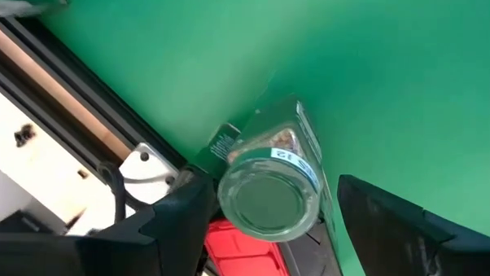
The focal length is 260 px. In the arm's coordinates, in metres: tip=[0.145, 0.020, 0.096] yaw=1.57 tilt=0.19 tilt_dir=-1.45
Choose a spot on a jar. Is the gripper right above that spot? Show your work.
Jar: pixel (272, 185)
Where the gripper would land: (269, 180)
Gap right in the image: about 0.001 m
Gap up in the image: about -0.002 m
Image right, in the arm's axes = (cos(yaw), sin(yaw)) = (cos(1.57), sin(1.57)) = (0.001, 1.000)
Image up, in the arm's axes = (-sin(yaw), cos(yaw)) = (-1.000, 0.001)
Move = gap right * image right + gap up * image up = 0.001 * (0.001, 1.000) + (-0.002) * (-1.000, 0.001) = (0.002, 0.001) m
Target = tip + move = (0.145, 0.020) + (0.002, 0.001) = (0.147, 0.021) m
Distance to move = sqrt(0.002^2 + 0.001^2) = 0.002 m
Lined up (within 0.02 m)? 0.002 < 0.02, so yes
